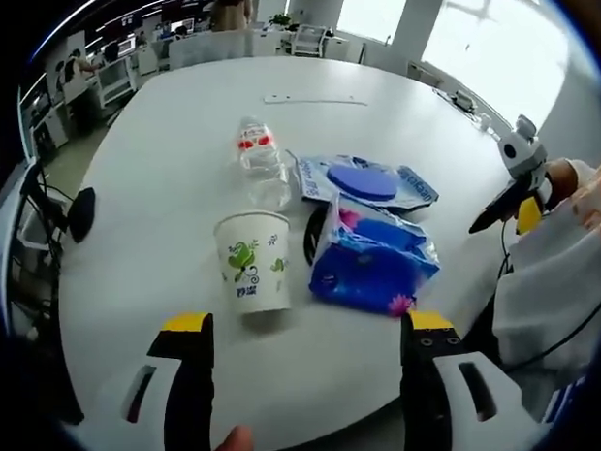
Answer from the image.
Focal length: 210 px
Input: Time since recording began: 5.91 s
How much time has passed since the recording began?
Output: 5.91 s
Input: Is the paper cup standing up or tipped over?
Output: Standing upright
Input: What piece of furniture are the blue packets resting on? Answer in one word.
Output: Table
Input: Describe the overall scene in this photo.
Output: A white table in a bright office holds a few everyday items, including a patterned cup, a clear plastic bottle and blue packets. Black and white gripper jaws with yellow parts show at the bottom, and another device is held at the right. Desks and people are visible in the background.
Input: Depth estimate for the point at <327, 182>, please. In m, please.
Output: 0.247
